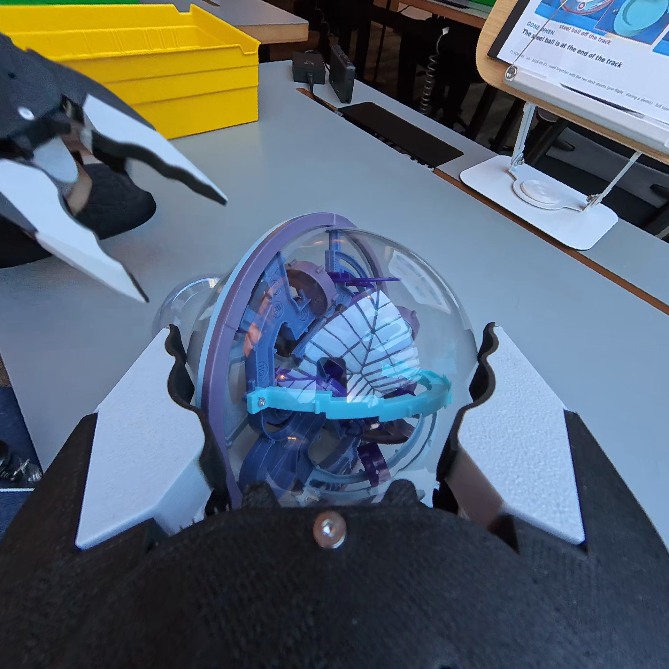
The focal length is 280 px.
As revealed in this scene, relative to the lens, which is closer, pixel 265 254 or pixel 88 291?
pixel 265 254

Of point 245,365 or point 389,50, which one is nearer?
point 245,365

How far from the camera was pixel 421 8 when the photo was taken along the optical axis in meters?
1.352

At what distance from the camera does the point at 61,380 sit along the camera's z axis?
223 mm

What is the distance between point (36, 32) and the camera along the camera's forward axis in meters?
0.400

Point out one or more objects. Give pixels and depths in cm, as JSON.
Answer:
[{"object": "black cushion", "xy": [108, 206], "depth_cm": 30.9}, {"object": "grey table", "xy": [362, 188], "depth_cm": 42.2}, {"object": "maze ball", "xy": [325, 362], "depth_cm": 12.0}]

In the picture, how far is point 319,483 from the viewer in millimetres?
123

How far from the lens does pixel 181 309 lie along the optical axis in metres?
0.271

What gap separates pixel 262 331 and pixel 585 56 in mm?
468

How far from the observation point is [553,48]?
319mm

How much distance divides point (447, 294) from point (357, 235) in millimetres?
56

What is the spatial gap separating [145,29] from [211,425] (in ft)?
2.311

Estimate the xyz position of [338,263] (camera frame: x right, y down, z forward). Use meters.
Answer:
(0.002, -0.036, 0.143)

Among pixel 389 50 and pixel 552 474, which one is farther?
pixel 389 50

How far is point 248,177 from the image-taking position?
40.4 centimetres

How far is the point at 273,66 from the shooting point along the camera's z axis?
2.157ft

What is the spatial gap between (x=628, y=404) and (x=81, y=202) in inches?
20.88

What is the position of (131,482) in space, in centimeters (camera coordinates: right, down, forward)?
(-4.4, 3.2, 6.2)
